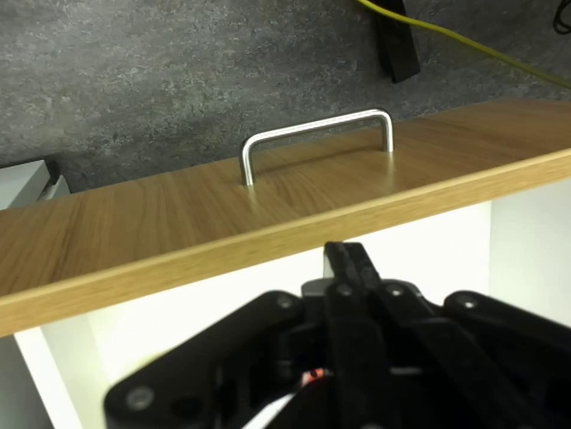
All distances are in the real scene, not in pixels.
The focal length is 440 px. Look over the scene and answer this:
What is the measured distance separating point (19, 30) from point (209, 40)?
0.38 meters

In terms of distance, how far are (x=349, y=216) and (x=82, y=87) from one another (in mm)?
855

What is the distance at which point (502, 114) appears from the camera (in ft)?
1.19

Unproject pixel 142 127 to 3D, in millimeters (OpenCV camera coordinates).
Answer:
(-322, -195, 966)

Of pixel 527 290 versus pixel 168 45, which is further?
pixel 168 45

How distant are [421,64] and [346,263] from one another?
112.1cm

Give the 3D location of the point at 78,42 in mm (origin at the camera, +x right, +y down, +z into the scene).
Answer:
(-421, -350, 866)

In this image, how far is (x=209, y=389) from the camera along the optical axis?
9.0 centimetres

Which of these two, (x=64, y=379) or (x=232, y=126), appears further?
(x=232, y=126)

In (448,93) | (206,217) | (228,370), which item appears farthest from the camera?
(448,93)

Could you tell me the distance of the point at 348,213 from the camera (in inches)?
8.89

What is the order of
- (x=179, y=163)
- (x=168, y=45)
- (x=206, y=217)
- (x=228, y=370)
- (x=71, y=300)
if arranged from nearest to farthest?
(x=228, y=370)
(x=71, y=300)
(x=206, y=217)
(x=168, y=45)
(x=179, y=163)

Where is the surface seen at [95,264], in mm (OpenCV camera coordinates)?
(-90, 24, 201)

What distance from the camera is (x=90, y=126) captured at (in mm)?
928

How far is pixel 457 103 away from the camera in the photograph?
3.988ft

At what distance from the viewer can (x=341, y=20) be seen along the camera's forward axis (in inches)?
40.70

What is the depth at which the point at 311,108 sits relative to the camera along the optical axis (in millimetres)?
1083

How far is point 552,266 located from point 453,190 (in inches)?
7.38

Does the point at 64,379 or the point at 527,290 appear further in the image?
the point at 527,290

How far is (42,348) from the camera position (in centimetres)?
22.8

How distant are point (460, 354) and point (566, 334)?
1.35 inches

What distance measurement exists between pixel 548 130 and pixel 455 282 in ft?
0.56

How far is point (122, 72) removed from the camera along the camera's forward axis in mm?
913
